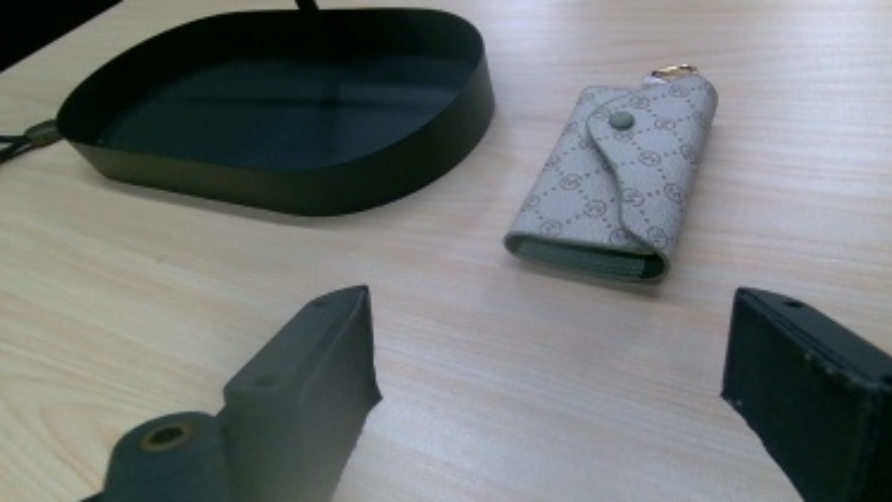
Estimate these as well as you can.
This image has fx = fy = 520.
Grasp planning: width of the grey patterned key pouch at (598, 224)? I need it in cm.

roughly 5.9 centimetres

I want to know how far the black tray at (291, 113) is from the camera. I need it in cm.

I'd estimate 32.5 centimetres.

